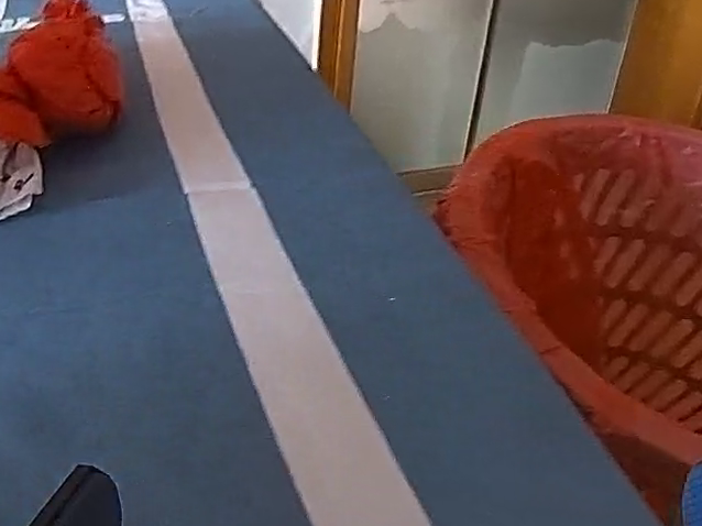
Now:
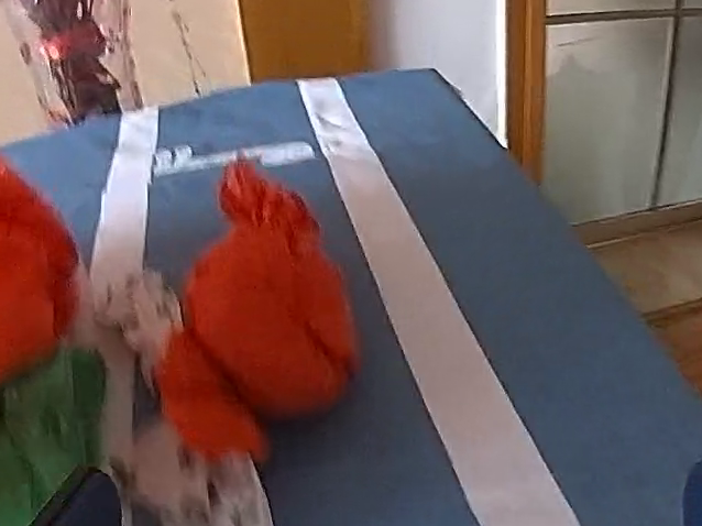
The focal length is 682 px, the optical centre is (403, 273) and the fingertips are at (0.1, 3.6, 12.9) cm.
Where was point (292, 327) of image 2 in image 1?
[77, 67]
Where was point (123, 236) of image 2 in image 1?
out of view
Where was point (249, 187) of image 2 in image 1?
out of view
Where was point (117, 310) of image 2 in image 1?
out of view
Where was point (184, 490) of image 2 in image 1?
out of view
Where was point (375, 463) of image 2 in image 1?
[123, 166]
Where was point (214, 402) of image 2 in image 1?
[15, 106]
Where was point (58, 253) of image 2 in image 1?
out of view
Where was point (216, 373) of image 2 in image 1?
[20, 88]
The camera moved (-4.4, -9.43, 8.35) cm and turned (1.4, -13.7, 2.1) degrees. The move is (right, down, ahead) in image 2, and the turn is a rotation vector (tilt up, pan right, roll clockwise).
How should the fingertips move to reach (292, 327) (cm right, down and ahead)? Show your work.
Match in image 1: (77, 67)
Lens distortion: too large to triangulate
Depth by eye ≈ 20.7 cm
Right of the camera = (x - centre x) · depth / focal length = (292 - 403) · 20.7 / 682 = -3.4 cm
Down from the camera = (y - centre y) · depth / focal length = (327 - 273) · 20.7 / 682 = 1.6 cm
From the fingertips = (right, down, depth) - fingertips = (-3.4, 1.6, 20.7) - (0.1, 3.6, 12.9) = (-3.5, -2.0, 7.8) cm
Between the fingers? no
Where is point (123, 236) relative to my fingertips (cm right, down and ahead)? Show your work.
Match in image 1: out of view, so can't triangulate
Depth by eye ≈ 32.7 cm
Right of the camera ≈ -14.3 cm
Down from the camera ≈ -1.9 cm
From the fingertips = (right, down, depth) - fingertips = (-14.3, -1.9, 32.7) - (0.1, 3.6, 12.9) = (-14.4, -5.5, 19.8) cm
Between the fingers? no
